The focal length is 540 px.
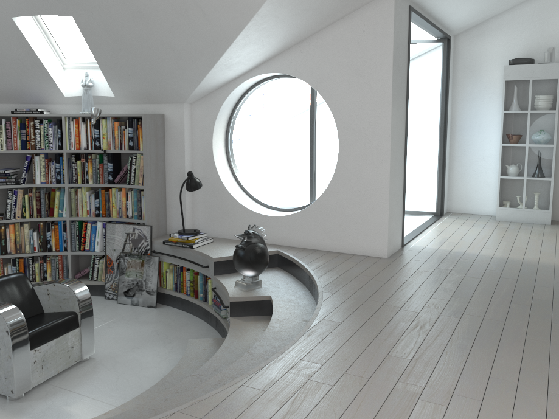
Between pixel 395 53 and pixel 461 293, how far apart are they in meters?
2.23

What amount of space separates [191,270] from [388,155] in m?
2.29

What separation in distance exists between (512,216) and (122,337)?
502 centimetres

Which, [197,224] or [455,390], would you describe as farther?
[197,224]

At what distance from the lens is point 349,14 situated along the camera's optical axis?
4960mm

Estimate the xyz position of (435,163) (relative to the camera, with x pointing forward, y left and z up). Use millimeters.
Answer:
(28571, -8212, 2448)

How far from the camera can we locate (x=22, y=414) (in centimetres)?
367

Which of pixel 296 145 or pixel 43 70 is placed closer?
pixel 43 70

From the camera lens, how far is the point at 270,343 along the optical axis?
3.59m

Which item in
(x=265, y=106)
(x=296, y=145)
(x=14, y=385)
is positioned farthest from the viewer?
(x=265, y=106)

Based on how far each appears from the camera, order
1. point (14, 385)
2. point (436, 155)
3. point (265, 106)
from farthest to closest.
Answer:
point (265, 106)
point (436, 155)
point (14, 385)

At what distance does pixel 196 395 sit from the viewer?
2.90 meters

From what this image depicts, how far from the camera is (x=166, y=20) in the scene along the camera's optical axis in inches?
178

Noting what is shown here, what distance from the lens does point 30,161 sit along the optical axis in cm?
586

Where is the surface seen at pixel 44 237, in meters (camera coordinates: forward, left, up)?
(6.00, 2.63, -0.31)

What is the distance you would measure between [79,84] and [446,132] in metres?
4.71

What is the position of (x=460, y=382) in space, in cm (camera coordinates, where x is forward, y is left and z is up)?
(272, -89, -85)

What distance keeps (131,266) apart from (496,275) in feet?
11.9

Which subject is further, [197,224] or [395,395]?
[197,224]

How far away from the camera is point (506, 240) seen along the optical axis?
19.5 feet

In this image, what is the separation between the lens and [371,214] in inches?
202

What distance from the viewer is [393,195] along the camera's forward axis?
5.19 metres

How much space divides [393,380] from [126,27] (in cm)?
375
